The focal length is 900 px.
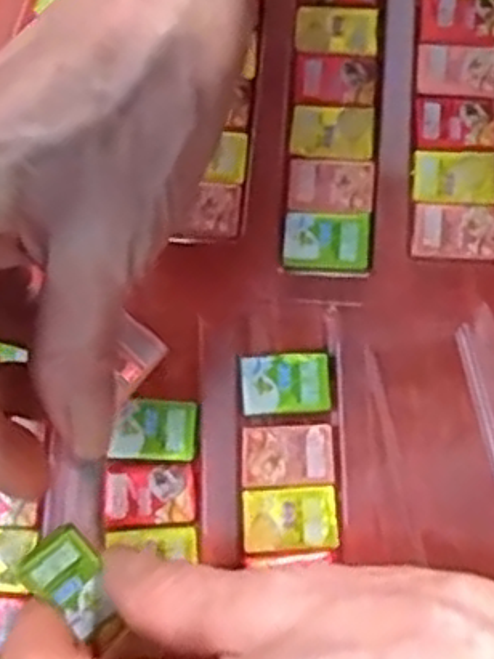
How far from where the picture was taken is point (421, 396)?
0.874ft

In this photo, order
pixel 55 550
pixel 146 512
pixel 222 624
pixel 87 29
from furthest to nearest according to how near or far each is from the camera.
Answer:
pixel 146 512
pixel 55 550
pixel 222 624
pixel 87 29

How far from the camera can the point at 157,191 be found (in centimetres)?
18.6

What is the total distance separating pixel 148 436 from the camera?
0.261 meters

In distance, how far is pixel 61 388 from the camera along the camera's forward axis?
20.6cm

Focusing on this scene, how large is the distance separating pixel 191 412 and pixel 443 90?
123 millimetres

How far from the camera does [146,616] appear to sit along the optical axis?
0.215m

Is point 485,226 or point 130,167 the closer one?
point 130,167

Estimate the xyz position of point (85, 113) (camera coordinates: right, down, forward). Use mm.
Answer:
(-31, -42, 173)

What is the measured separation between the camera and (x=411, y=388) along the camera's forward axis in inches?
10.48

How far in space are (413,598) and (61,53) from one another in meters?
0.130

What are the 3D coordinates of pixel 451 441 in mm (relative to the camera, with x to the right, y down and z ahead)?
(60, 33, 266)

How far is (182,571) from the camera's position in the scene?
217 millimetres

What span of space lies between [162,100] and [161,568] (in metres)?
0.110

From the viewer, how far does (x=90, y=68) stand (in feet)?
0.571

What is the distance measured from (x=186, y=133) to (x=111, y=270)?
0.033 meters

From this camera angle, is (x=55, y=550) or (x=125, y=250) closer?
(x=125, y=250)

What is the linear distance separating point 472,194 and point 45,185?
13.9 centimetres

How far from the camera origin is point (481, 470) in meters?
0.265

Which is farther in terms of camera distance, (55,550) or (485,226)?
(485,226)

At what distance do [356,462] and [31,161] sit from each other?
13.7 cm

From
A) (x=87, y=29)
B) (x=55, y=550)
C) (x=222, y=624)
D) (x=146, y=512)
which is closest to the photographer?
(x=87, y=29)

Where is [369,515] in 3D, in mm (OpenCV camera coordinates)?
(35, 52, 263)
